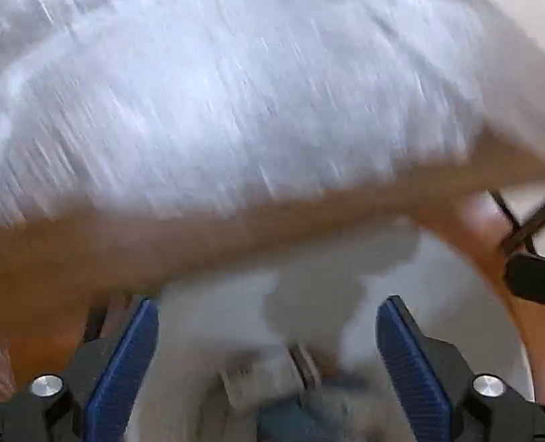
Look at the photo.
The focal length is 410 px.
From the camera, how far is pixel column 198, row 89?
About 21 centimeters
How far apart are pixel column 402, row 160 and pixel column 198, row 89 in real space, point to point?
About 12 centimeters
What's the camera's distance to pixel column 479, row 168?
About 22 centimeters
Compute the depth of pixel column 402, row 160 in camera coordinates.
About 21 centimeters
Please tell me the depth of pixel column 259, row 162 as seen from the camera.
About 19 centimeters
